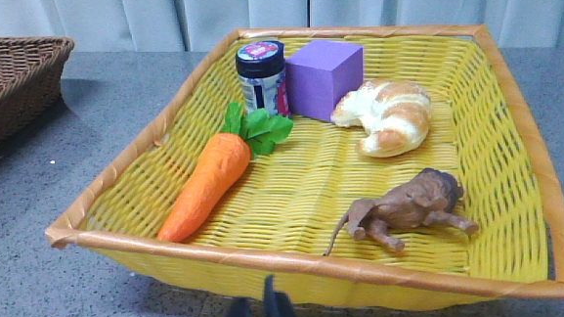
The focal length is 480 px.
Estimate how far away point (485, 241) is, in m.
0.318
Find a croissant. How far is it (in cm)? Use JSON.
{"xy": [392, 110], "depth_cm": 43.2}
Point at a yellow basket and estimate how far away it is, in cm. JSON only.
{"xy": [272, 226], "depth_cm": 37.3}
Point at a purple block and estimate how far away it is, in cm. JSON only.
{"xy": [325, 70], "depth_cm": 46.4}
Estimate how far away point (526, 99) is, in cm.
53.7
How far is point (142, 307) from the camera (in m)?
0.329
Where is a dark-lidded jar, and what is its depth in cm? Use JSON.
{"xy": [259, 60], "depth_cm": 45.1}
